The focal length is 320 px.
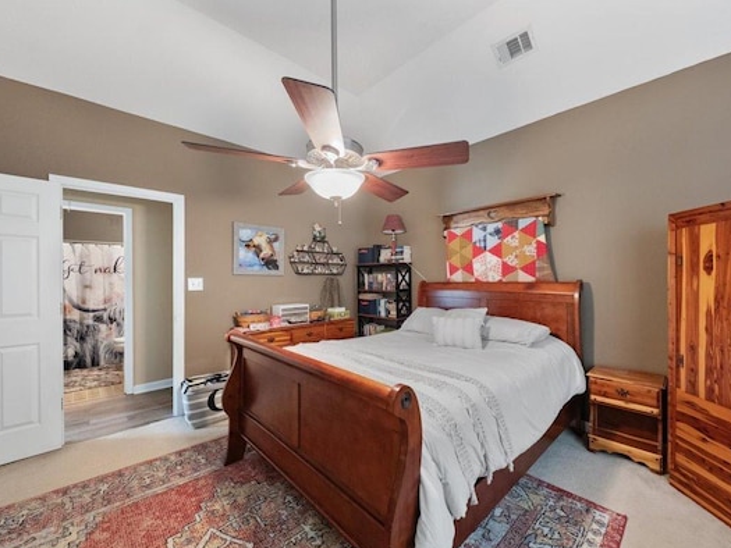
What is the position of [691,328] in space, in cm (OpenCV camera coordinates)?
(200, 34, 185)

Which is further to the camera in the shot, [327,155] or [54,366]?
[54,366]

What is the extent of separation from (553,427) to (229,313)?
3288 mm

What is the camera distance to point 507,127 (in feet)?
10.7

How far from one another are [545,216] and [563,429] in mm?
1843

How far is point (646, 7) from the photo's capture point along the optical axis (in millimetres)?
2061

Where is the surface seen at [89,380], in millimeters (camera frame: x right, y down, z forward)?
(-3679, 1446, 4556)

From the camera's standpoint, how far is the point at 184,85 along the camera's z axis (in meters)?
3.03

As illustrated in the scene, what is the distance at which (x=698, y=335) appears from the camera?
5.95ft

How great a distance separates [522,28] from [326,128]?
1908 millimetres

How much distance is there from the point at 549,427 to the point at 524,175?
231 cm

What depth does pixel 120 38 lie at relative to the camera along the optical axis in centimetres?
258

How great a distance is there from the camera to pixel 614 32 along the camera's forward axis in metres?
2.25

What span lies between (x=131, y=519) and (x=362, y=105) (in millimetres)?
3947

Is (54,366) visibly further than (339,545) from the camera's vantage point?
Yes

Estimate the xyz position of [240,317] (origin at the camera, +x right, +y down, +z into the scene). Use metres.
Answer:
(-1.35, 0.49, 3.63)

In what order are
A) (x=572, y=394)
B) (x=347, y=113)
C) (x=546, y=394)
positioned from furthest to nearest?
(x=347, y=113)
(x=572, y=394)
(x=546, y=394)

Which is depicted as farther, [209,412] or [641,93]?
[209,412]

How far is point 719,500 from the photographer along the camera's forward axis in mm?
1638

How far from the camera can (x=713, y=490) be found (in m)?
1.67

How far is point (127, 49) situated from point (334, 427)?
3174mm

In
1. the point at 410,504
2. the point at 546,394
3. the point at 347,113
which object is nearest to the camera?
the point at 410,504

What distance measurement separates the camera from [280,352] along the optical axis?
1858 mm
